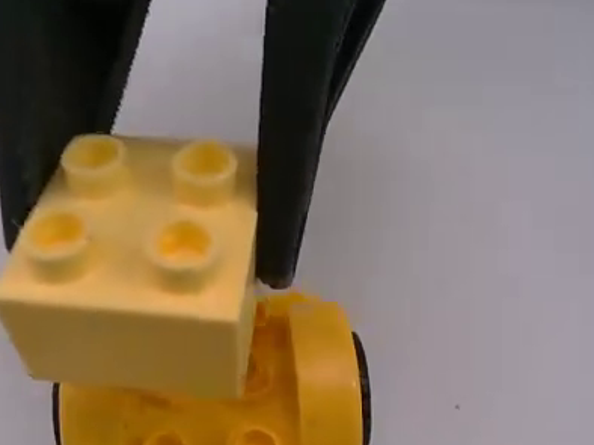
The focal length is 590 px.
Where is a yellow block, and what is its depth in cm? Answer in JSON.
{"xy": [134, 338], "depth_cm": 7.8}
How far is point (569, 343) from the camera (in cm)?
15.0
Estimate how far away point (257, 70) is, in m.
0.239
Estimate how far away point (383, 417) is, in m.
0.139
